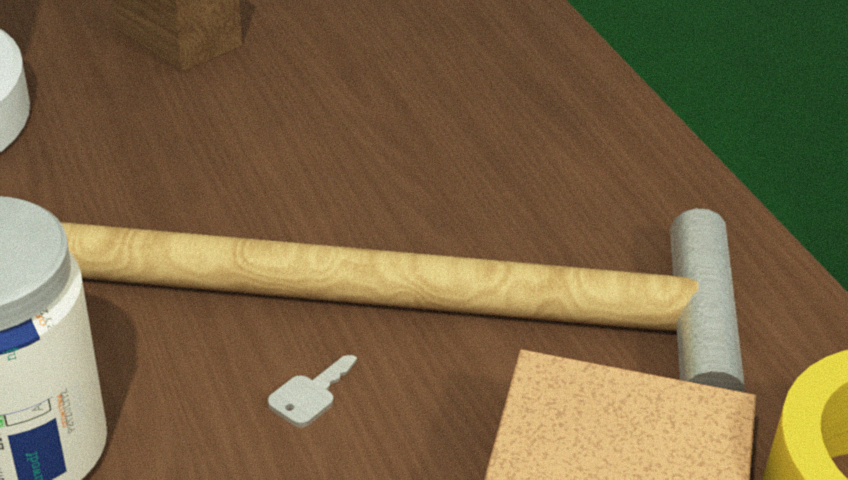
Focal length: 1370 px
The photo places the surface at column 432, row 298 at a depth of 0.616 metres.
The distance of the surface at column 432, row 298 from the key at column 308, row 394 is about 0.074 metres.
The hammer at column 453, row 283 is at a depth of 0.613 metres.
